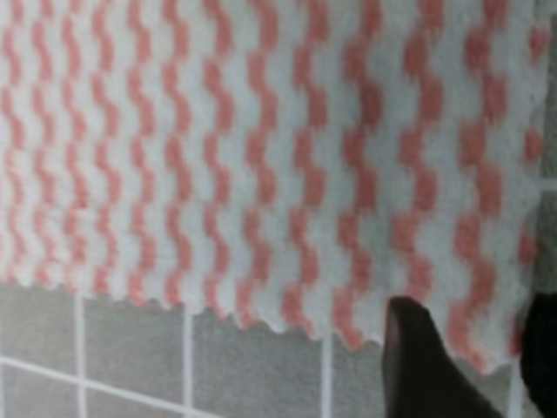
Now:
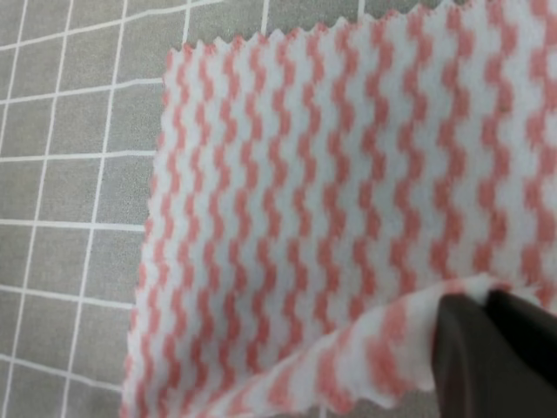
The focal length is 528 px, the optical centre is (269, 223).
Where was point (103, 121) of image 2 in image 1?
out of view
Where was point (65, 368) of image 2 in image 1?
out of view
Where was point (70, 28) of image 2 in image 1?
out of view
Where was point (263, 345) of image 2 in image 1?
[108, 69]
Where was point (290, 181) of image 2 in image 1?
out of view
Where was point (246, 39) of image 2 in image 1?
out of view
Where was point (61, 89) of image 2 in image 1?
out of view
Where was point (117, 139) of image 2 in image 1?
out of view
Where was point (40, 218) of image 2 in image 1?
out of view
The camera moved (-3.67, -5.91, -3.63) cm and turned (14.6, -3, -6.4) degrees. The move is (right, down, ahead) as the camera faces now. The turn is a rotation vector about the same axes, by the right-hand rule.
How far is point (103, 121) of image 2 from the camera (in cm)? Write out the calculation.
Same point in image 1: out of view, so can't triangulate
Depth: about 29.3 cm
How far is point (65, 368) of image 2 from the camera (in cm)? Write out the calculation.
Same point in image 1: out of view, so can't triangulate
Depth: about 27.6 cm
